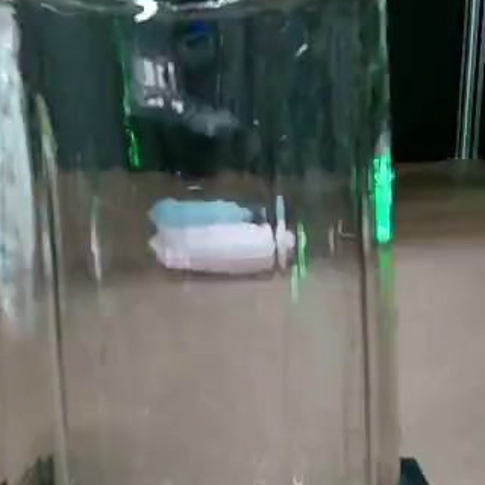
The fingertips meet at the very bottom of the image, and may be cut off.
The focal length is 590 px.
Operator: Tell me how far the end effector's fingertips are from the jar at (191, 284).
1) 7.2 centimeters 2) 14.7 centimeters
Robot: 1
